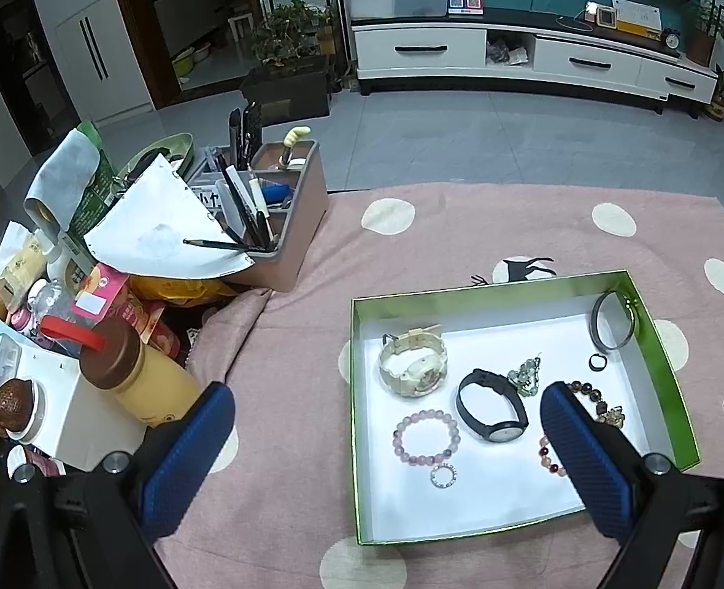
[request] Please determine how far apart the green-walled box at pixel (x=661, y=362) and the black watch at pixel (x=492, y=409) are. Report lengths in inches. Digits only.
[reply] 6.5
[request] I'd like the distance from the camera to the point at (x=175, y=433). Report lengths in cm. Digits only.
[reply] 8.3
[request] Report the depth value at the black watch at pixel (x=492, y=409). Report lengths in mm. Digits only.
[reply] 324
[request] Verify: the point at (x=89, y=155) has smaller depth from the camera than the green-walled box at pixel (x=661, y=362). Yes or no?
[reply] no
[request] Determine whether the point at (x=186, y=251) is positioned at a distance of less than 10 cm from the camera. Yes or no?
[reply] no
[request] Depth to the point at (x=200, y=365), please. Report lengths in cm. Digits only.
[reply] 38.0
